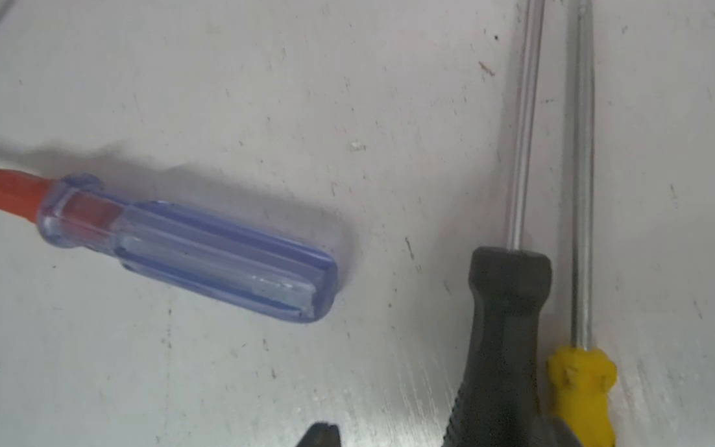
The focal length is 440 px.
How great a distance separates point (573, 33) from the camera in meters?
0.106

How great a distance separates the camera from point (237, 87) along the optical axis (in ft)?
0.428

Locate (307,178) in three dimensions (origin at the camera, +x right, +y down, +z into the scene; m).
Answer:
(-0.013, -0.013, 0.128)

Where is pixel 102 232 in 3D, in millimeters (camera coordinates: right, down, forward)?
(-68, 2, 127)

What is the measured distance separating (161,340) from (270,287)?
0.157ft

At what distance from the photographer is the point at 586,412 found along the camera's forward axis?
0.106m

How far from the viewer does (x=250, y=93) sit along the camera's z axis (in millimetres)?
130

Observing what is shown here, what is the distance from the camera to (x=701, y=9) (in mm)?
99

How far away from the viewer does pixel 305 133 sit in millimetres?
127

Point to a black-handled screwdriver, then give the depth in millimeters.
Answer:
[492,387], 98 millimeters

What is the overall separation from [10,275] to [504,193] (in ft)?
0.515

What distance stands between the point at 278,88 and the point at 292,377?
0.259 ft

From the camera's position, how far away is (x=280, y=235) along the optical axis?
130 mm

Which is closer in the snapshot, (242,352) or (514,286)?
(514,286)

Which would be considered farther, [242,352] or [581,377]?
[242,352]

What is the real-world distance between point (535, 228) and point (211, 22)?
4.29 inches

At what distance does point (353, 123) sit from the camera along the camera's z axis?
0.403 feet

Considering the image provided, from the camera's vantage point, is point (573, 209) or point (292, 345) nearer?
point (573, 209)
